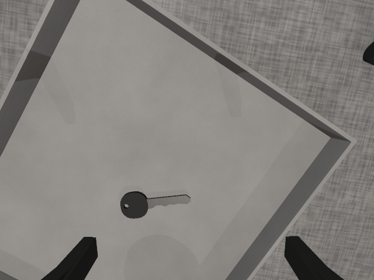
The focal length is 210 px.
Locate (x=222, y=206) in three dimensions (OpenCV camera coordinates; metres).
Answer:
(0.029, 0.053, 0.165)

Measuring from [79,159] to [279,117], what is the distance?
0.507ft

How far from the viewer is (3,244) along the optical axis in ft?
0.553

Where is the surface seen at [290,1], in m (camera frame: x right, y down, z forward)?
(0.073, -0.097, 0.145)

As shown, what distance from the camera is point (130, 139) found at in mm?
156

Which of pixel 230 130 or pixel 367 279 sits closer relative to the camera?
pixel 230 130

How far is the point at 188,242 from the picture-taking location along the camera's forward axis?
0.555 feet

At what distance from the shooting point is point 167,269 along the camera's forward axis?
0.173 m

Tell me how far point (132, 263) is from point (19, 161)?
12.0 centimetres

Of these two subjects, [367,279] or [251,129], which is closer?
[251,129]

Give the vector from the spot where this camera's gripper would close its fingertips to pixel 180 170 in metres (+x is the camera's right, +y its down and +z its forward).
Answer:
(-0.007, -0.038, 0.040)

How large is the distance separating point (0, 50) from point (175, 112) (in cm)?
13.3

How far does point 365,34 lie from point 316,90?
51mm

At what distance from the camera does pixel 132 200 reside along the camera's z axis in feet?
0.526

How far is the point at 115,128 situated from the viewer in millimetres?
155

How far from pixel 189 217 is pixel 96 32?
0.154 meters

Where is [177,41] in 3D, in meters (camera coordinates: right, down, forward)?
(-0.006, -0.070, 0.145)

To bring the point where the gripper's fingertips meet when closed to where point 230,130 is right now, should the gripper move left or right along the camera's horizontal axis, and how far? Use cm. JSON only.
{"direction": "right", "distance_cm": 3.1}

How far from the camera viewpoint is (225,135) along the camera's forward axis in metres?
0.156

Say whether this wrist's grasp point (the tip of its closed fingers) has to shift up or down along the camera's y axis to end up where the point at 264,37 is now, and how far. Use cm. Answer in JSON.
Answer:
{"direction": "up", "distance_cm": 13.6}

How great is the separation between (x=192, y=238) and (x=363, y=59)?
0.185 metres

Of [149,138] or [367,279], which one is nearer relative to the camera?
[149,138]

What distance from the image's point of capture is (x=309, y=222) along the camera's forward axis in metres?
0.171

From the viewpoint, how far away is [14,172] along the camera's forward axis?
159 mm

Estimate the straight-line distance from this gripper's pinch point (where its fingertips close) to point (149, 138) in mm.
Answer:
78
